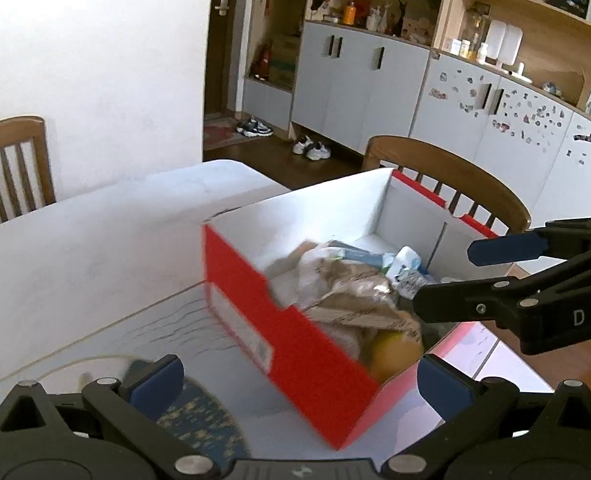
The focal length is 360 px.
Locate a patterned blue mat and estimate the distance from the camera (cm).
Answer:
[203, 419], 27.6 cm

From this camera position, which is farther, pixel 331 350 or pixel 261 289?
pixel 261 289

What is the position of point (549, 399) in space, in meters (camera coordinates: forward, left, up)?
(0.072, -0.067, -0.040)

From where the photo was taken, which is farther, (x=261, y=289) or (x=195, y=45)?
(x=195, y=45)

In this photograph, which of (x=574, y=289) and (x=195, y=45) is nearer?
(x=574, y=289)

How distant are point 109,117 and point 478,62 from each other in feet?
5.661

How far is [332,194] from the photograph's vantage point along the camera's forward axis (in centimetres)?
42.1

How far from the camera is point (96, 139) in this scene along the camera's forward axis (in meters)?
1.067

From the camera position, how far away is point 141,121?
3.809 ft

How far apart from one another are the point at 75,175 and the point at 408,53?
1780mm

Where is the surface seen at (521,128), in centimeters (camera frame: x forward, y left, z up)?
(149.0, -110.9, 57.5)

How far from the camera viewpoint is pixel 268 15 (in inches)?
103.40

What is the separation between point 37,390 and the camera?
7.7cm

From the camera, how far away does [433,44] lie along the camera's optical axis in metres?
1.694

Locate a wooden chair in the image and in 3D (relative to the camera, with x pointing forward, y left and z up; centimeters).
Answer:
(446, 176), at (83.1, -36.7, 16.1)

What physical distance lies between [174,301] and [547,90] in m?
2.032

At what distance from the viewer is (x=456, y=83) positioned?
1.671 metres

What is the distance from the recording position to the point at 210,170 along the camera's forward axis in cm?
63.7

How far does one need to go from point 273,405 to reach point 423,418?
0.469 feet
